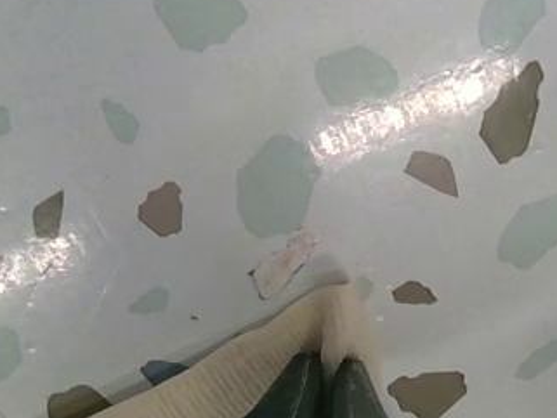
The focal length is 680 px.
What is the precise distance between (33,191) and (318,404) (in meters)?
0.066

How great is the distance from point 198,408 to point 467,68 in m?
0.092

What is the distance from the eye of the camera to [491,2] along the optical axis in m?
0.125

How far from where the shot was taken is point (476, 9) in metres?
0.125

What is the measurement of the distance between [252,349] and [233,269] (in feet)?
0.064

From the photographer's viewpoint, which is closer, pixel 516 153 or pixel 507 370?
pixel 516 153

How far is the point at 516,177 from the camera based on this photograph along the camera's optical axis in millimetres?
139

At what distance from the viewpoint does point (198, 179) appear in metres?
0.133

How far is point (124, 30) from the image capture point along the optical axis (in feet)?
0.399

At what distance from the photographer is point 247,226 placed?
0.137 m

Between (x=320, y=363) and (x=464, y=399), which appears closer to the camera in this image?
(x=320, y=363)

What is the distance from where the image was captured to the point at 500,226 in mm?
143

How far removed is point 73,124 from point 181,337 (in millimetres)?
49

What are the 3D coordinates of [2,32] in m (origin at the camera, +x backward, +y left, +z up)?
(-0.120, 0.045, 0.029)

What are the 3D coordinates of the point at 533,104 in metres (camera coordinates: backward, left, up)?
(-0.133, -0.052, 0.021)

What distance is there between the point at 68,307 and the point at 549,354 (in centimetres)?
11.1

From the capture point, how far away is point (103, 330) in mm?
143

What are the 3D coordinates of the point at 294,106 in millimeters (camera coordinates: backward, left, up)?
(-129, -3, 19)

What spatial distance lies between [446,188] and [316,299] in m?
0.036

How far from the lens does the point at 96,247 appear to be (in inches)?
5.35

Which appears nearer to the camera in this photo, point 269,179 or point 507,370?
point 269,179
